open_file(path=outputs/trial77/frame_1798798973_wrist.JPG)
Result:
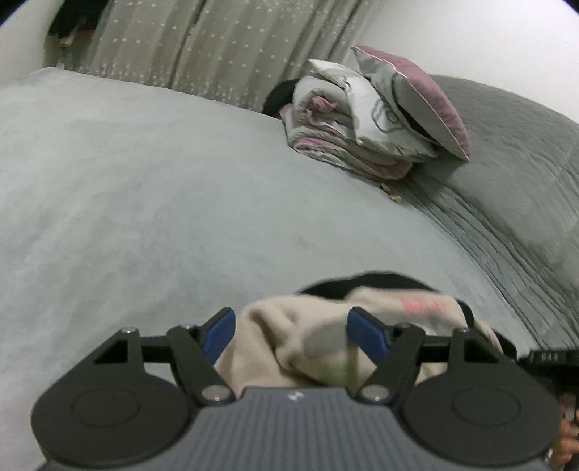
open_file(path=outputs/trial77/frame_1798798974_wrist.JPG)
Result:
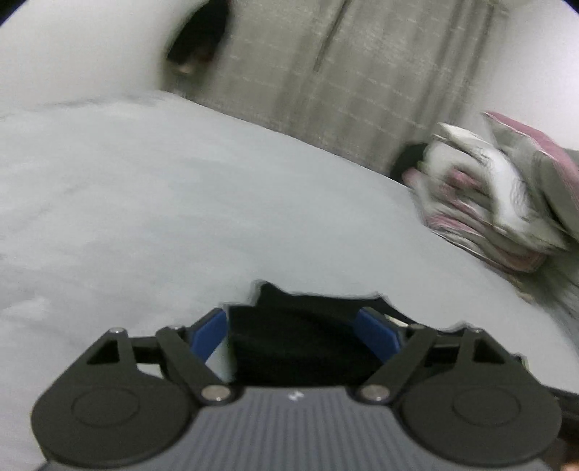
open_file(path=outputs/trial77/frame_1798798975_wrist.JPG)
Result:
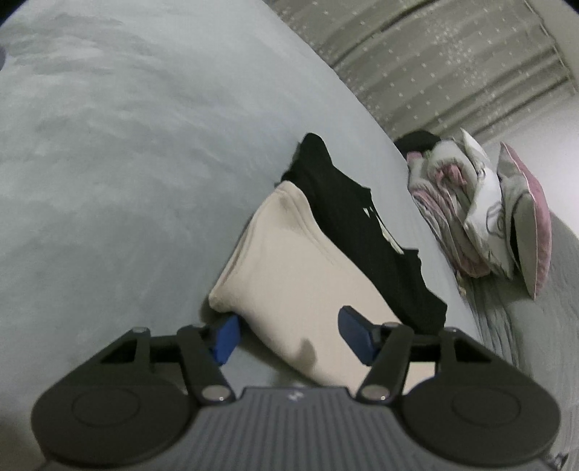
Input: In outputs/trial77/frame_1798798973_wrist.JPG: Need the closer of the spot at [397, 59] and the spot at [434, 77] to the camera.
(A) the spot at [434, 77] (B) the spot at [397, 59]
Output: (B)
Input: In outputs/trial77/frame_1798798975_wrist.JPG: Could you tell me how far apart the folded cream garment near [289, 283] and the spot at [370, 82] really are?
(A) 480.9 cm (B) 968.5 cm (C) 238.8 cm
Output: (C)
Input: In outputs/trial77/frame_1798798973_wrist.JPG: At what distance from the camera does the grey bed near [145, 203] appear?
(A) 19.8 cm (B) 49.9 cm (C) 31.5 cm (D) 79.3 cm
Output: (C)
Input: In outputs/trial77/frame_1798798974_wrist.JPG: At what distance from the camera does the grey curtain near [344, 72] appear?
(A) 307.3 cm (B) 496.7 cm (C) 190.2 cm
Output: (C)
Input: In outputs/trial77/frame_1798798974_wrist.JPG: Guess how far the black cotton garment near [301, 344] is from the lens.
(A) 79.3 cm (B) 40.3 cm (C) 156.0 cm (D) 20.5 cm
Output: (D)
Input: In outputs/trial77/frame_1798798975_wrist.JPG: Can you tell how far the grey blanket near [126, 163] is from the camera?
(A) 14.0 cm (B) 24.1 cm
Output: (A)
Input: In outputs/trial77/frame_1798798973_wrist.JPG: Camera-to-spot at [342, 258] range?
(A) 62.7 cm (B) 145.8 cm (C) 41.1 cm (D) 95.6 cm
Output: (C)
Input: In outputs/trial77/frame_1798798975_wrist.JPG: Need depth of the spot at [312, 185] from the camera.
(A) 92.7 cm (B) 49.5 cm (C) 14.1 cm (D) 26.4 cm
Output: (D)
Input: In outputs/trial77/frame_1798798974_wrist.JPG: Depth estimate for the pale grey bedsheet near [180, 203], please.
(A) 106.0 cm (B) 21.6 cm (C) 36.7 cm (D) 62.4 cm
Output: (C)
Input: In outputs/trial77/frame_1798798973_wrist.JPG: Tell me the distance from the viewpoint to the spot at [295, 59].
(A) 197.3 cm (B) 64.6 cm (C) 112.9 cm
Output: (A)
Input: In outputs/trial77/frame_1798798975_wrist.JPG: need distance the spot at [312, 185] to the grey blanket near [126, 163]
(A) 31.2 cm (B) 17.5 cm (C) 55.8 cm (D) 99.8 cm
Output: (B)
